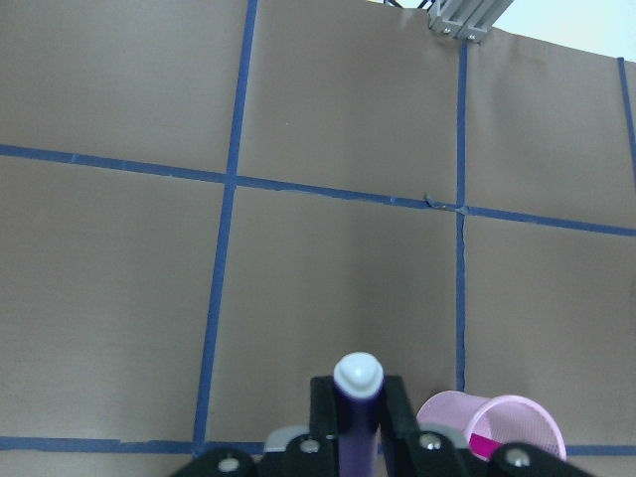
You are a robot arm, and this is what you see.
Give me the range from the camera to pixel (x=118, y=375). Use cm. 36 cm
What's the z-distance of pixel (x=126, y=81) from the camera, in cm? 43 cm
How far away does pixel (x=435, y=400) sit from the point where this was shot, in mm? 408 mm
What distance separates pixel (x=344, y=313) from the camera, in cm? 42 cm
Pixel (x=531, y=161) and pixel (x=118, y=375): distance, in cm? 47 cm
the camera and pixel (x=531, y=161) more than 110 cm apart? No
